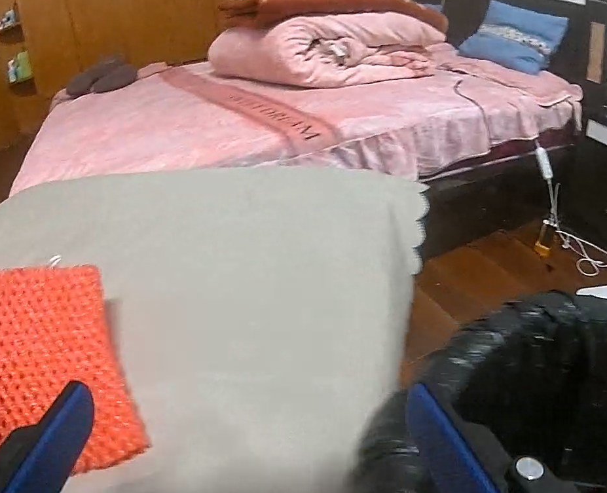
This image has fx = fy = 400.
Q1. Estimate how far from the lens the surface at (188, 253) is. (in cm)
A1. 34.6 cm from the camera.

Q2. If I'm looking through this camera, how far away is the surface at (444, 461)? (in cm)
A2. About 8.2 cm from the camera.

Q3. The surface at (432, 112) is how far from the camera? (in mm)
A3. The depth is 963 mm.

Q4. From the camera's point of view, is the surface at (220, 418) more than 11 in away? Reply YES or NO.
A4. NO

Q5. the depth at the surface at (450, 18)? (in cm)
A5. Close to 175.1 cm.

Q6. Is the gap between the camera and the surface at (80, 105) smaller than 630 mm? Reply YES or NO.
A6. NO

